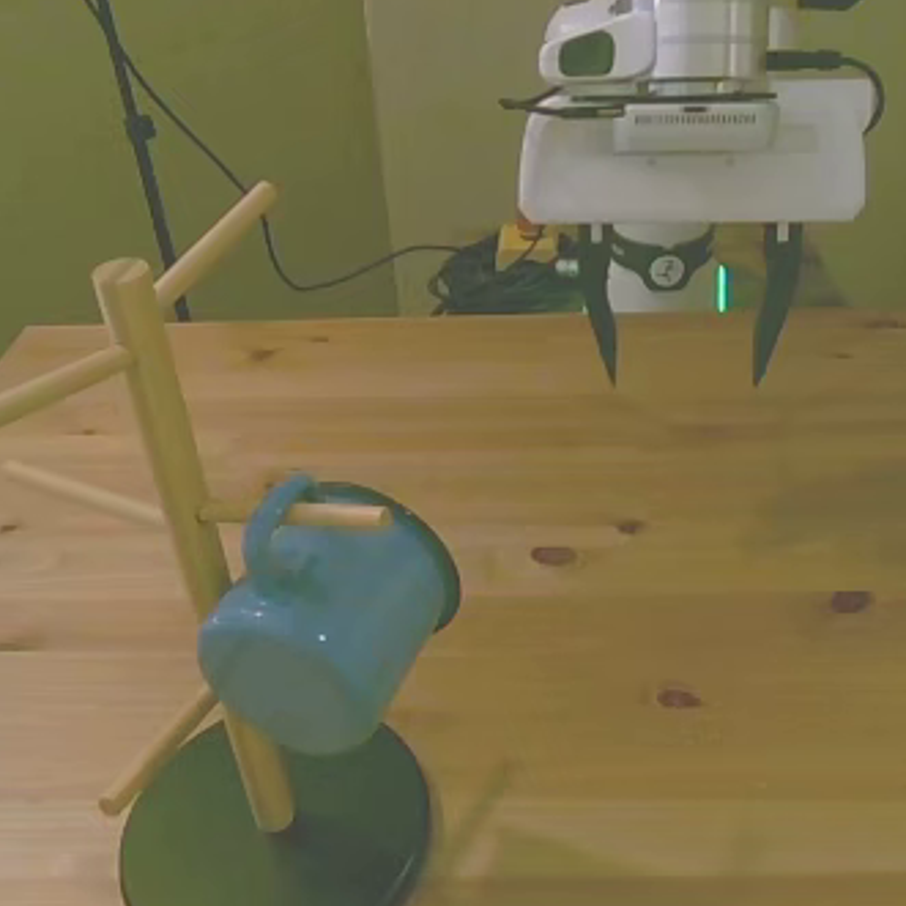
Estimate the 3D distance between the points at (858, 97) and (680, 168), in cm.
10.8
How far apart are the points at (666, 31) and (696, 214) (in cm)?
10.6
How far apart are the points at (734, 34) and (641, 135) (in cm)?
7.6
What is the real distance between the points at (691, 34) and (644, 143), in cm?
6.9
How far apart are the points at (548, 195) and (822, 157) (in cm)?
15.8
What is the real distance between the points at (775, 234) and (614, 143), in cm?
10.9
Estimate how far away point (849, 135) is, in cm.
60.8
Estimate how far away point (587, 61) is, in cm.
60.4
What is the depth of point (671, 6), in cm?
58.2
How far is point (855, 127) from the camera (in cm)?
60.7
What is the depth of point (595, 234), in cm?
64.8
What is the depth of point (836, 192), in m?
0.617
